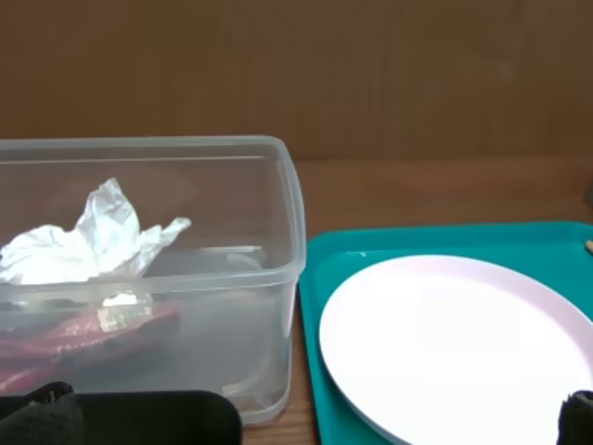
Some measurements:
Input: Along the gripper's pointing direction, would the white tissue at (51, 255) lie beyond a 4.7 inches advance? Answer yes or no.
Output: Yes.
Input: Which way, and how far, should the hand shift sideways to be centered on the white tissue at (51, 255)?
Output: 7.3 inches left.
